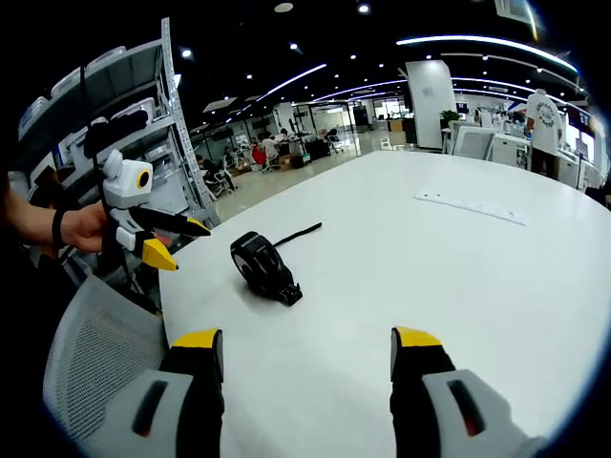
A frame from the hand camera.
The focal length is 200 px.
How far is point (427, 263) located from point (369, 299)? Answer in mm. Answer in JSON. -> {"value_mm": 106}
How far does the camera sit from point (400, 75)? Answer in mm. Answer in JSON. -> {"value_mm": 4137}
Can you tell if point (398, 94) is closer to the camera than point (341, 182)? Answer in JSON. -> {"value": false}
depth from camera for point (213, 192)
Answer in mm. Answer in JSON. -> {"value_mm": 4377}
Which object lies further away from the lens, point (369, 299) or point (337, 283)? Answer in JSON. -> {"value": "point (337, 283)"}
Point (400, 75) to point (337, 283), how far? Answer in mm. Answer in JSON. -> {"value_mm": 6743}
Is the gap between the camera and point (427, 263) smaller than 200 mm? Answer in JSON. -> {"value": false}
